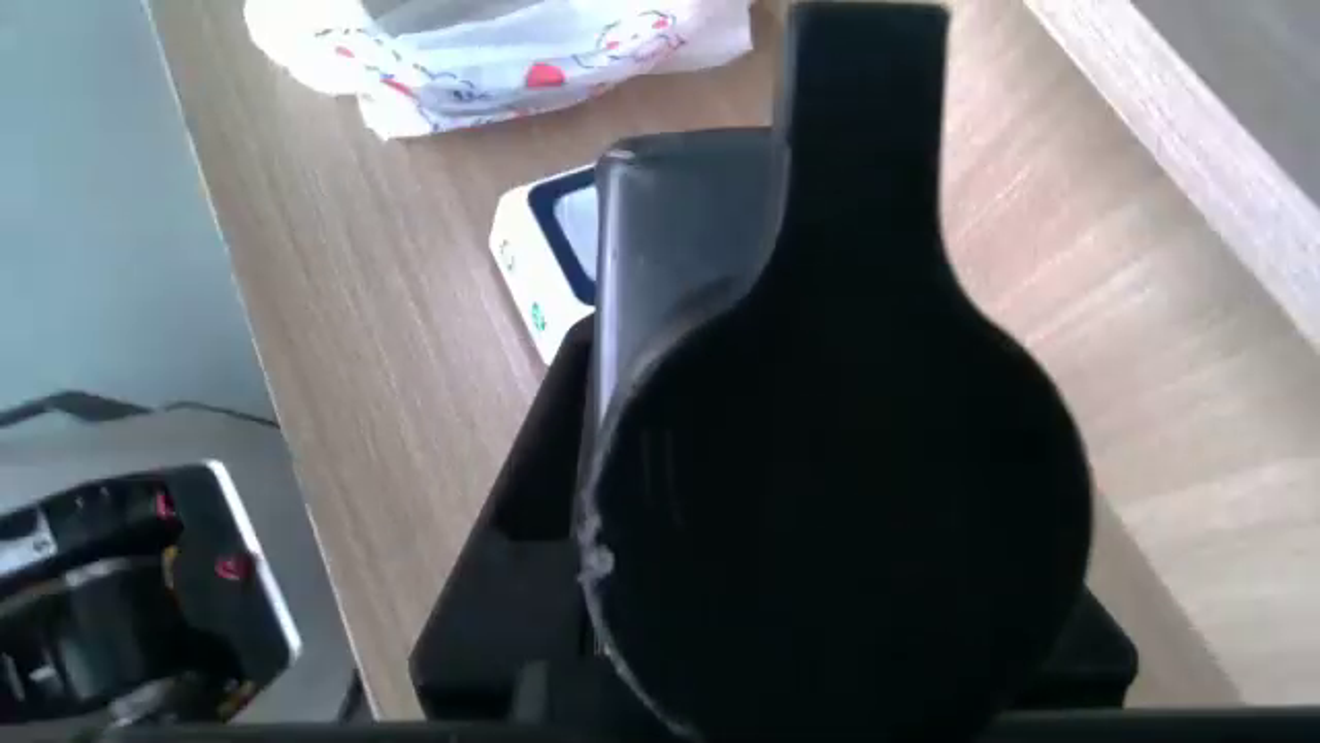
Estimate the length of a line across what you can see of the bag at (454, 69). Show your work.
Actual size ≈ 27.7 cm
Edge pixels: (287, 69), (694, 69)
Size in the image = 694 − 287 = 407 px
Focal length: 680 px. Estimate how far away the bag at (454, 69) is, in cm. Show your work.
Depth = focal length × actual size / size in the image = 680 × 27.7 / 407 = 46.3 cm
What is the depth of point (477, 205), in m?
0.44
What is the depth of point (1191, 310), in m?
0.39
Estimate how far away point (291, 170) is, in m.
0.41
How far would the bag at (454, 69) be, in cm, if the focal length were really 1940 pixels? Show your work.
Depth = focal length × actual size / size in the image = 1940 × 27.7 / 407 = 132.0 cm
